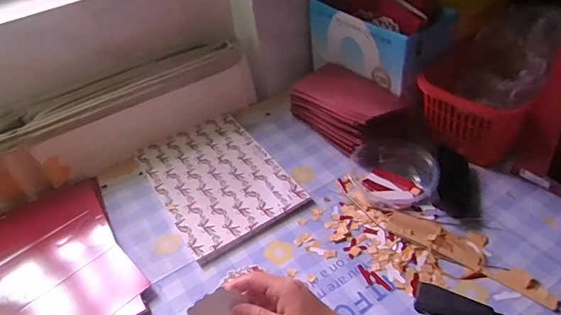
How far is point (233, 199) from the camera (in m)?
0.630
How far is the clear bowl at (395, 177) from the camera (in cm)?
57.0
